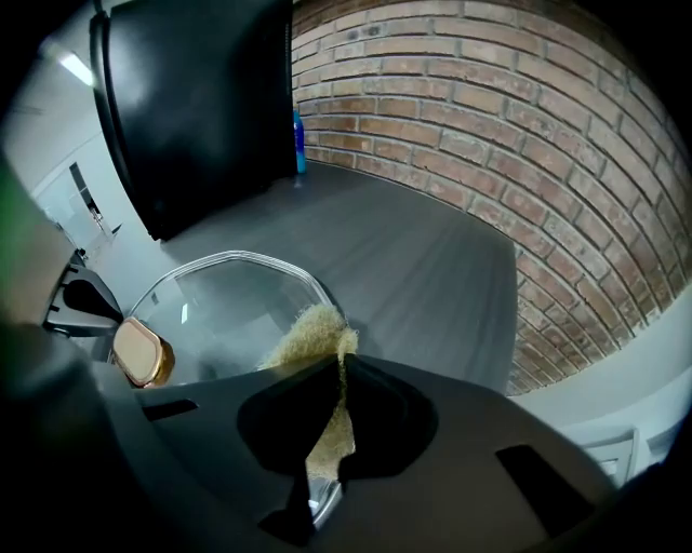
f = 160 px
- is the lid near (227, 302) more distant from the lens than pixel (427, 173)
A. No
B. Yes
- A. No
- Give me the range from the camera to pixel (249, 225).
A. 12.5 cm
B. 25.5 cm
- B. 25.5 cm
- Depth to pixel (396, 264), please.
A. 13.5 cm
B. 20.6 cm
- B. 20.6 cm
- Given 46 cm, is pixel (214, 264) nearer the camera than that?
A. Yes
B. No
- A. Yes
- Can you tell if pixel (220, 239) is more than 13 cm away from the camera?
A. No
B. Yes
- B. Yes
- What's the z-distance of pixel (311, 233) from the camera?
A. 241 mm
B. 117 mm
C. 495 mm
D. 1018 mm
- A. 241 mm
